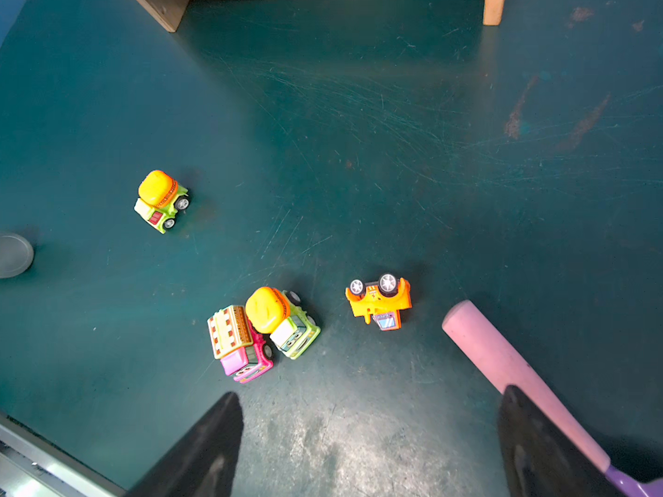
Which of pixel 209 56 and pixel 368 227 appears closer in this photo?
pixel 368 227

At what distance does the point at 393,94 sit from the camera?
0.273m

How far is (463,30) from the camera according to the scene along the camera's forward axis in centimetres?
26.1

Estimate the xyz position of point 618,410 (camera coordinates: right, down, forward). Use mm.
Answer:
(170, 90, 174)

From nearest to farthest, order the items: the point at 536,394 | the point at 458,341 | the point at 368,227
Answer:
the point at 536,394, the point at 458,341, the point at 368,227

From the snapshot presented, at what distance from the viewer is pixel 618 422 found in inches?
6.82

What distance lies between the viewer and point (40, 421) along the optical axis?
13.29 inches

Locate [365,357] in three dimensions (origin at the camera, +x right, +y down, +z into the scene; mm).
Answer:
(27, 75, 235)

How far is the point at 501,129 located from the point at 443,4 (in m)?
0.139

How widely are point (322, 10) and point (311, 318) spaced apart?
30.3 cm

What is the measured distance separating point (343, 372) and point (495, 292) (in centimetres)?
12.3

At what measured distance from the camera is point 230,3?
1.257ft

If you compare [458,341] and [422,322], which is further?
[422,322]

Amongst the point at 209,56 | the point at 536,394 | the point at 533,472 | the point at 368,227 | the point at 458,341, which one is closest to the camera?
the point at 533,472

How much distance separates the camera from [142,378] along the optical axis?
305mm

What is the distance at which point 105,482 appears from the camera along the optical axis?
11.74 inches

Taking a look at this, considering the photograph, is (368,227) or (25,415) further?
(25,415)

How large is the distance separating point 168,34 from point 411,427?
0.499 meters

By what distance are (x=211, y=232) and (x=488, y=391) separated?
265mm

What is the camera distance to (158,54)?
410mm

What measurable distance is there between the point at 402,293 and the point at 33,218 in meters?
0.465

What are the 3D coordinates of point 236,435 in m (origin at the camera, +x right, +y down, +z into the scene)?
(-0.027, 0.051, 0.099)

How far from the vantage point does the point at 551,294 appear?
0.198 metres
